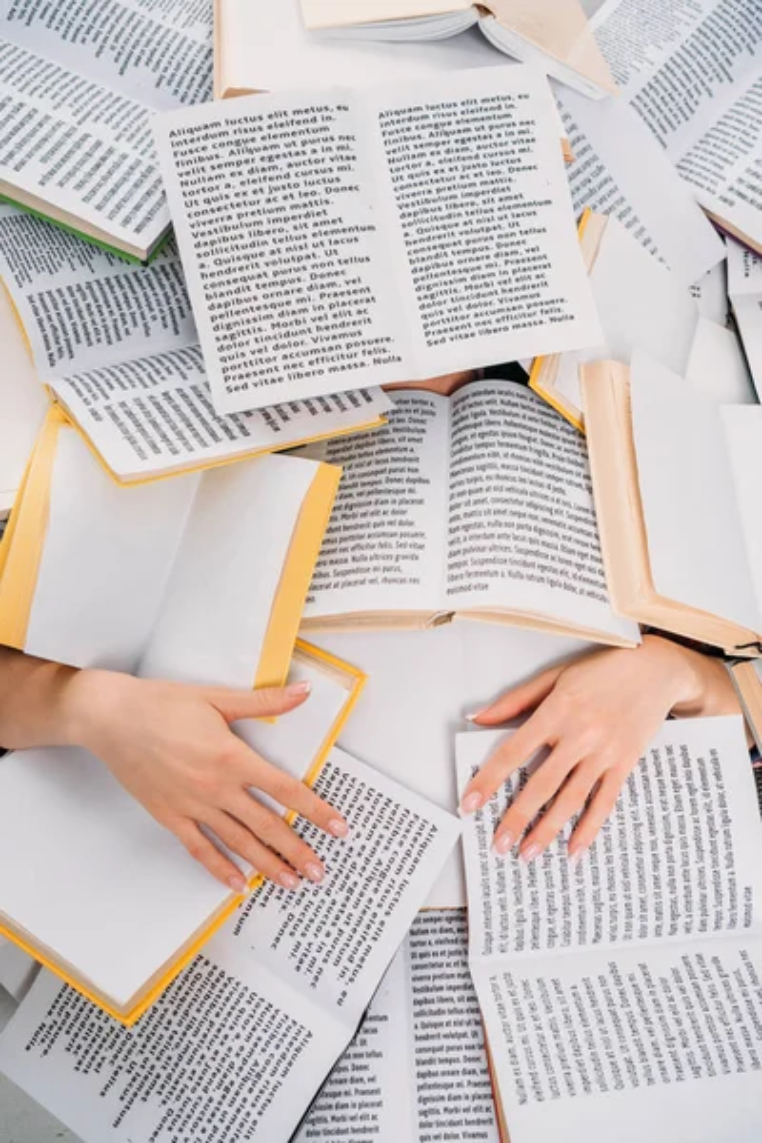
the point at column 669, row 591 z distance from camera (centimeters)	100
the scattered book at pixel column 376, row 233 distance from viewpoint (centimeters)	101
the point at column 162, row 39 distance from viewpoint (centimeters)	114
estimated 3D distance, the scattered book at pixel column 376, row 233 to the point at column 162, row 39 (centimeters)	27
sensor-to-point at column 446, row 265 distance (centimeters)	101
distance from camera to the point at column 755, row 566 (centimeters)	105
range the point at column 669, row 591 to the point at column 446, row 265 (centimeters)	25
